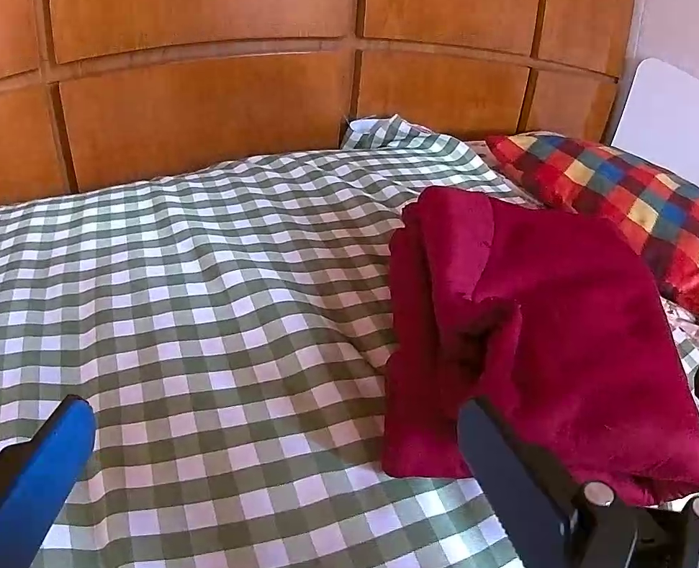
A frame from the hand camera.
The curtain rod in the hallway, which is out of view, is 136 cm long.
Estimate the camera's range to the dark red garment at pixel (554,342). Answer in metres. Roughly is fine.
0.25 m
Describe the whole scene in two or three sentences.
A bed with a green-and-white checked cover stands against a wooden panelled headboard. A dark red piece of soft fabric lies on the right side of the bed, with a multicoloured checked pillow behind it. Two gripper fingers reach in from the bottom of the view.
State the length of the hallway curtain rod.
136 cm
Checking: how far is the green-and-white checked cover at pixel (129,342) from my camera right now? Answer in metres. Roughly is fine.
0.27 m
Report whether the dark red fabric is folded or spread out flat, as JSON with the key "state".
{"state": "folded"}
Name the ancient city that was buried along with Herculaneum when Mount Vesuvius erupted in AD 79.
The city was Pompeii.
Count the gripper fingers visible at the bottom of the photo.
Two fingers
